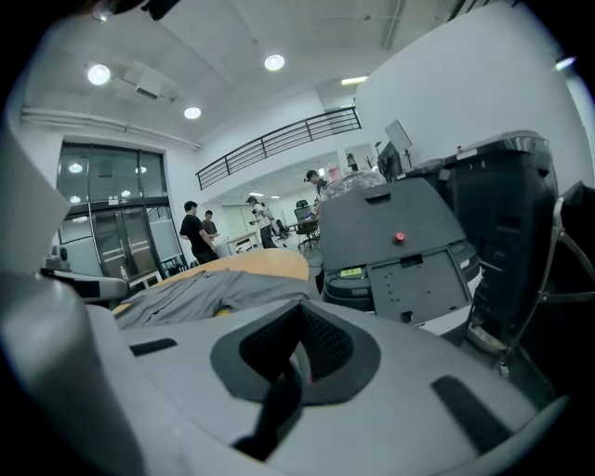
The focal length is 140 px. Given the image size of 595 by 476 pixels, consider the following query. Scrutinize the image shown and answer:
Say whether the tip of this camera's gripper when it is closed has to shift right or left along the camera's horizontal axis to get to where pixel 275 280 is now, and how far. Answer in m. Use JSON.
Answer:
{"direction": "left", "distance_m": 0.061}

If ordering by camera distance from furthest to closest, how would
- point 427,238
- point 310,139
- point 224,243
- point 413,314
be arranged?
point 310,139 → point 224,243 → point 427,238 → point 413,314

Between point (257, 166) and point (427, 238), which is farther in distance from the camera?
point (257, 166)

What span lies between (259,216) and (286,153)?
2.116 metres

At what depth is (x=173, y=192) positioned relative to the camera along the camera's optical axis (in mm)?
3701

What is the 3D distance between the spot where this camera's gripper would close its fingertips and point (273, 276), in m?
0.320

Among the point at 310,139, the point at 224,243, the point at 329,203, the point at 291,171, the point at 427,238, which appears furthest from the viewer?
the point at 291,171

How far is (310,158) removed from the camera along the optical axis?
3752 millimetres

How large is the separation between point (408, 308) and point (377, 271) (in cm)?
12.0

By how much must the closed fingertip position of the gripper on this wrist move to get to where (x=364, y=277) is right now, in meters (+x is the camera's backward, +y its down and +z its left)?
(-0.242, 0.067, -0.182)

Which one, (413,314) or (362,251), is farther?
(362,251)

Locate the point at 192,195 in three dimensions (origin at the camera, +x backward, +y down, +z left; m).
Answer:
(-4.490, -1.410, 4.050)

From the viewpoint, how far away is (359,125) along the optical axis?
326.3 cm

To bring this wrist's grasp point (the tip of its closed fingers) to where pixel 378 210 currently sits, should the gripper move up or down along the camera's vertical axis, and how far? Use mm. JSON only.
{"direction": "up", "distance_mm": 135}

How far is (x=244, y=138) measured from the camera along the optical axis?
4.137 meters

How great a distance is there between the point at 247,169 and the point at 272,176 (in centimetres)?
85.4

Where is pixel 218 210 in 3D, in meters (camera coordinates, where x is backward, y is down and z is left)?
(-5.696, -0.991, 3.632)

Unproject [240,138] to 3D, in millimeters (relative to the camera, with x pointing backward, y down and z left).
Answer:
(-4165, -3283, 2076)

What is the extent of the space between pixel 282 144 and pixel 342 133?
182.6 centimetres

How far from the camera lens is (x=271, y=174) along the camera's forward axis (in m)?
4.275

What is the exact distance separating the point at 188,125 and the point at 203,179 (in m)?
2.207

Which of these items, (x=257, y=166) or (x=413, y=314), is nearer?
(x=413, y=314)

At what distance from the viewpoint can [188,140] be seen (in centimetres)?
392.8

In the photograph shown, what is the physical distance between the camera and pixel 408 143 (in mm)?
1328

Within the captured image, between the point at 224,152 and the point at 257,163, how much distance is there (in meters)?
1.613

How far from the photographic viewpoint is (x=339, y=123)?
3.480 m

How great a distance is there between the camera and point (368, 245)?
420 mm
